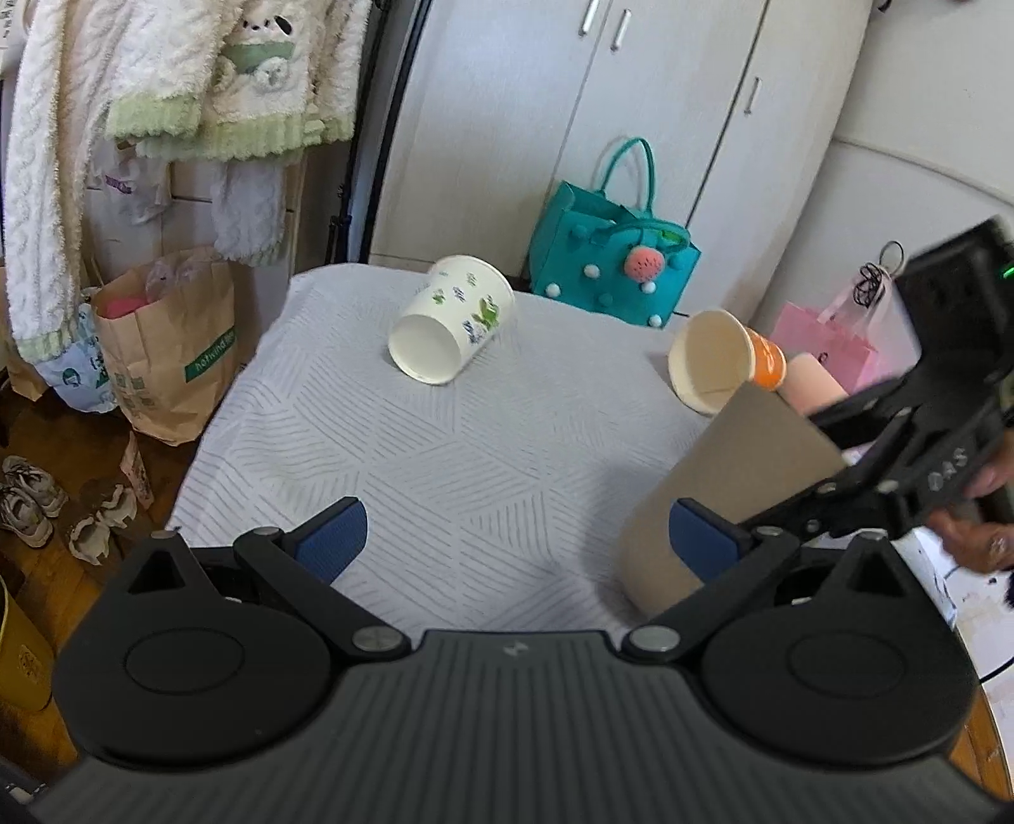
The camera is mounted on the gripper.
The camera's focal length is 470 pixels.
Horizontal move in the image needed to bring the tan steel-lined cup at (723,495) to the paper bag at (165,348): left.
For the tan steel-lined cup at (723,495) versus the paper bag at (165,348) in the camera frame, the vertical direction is down.
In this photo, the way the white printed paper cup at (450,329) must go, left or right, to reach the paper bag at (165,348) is left.
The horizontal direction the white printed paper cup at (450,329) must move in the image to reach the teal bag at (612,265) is right.
